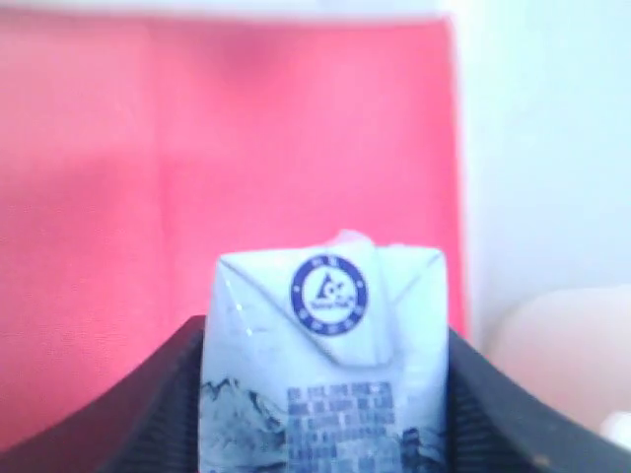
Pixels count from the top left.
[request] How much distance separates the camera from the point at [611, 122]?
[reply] 11.8in, roughly.
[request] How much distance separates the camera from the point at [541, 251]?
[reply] 10.9in, roughly.
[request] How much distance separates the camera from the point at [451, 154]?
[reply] 10.3in, roughly.
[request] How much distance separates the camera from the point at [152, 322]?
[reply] 8.6in, roughly.
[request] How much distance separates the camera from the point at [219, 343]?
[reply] 3.6in, roughly.
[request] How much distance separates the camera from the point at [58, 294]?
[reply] 8.3in, roughly.
